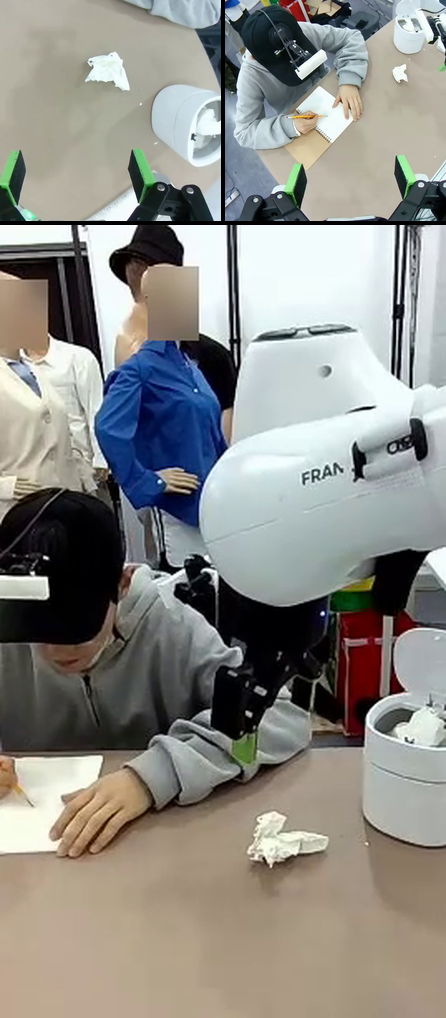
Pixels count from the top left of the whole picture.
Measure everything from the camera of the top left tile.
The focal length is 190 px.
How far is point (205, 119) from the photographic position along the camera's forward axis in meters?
0.318

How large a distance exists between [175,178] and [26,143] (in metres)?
0.410

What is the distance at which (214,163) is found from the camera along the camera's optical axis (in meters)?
0.538

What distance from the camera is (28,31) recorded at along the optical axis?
300 millimetres

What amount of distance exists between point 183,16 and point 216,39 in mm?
1179

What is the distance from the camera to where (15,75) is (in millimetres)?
315

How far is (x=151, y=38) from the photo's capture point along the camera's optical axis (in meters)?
0.368

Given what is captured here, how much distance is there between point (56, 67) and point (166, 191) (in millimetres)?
300

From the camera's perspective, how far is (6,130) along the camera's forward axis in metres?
0.336

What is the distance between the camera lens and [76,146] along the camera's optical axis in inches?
15.23

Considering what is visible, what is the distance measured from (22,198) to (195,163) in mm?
395

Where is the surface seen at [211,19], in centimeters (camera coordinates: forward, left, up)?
(34.2, -23.0, 19.9)

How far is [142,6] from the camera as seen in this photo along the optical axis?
31.6 cm

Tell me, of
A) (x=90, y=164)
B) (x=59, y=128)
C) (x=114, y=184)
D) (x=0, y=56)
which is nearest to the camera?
(x=0, y=56)

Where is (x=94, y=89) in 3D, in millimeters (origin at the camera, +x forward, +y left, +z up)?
(365, 31, 40)

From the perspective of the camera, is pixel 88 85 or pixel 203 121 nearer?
pixel 203 121

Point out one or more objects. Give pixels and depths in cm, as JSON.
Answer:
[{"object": "bin", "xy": [181, 120], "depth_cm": 31.0}]

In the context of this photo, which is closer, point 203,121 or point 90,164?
point 203,121
